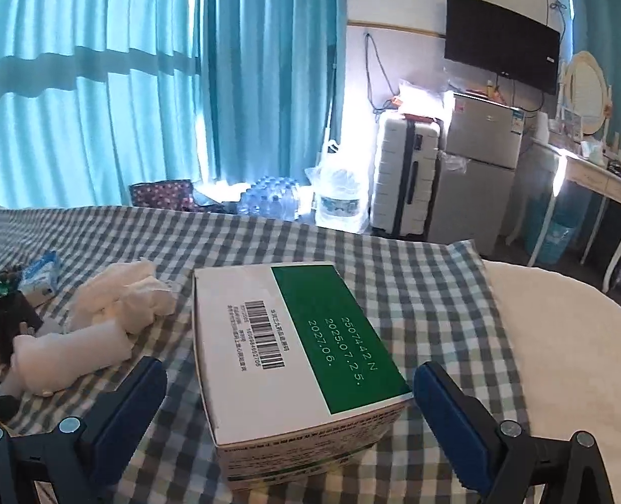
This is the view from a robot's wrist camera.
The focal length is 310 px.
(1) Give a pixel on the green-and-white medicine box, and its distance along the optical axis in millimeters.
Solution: <297, 358>, 107 millimeters
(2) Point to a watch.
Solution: Watch not visible
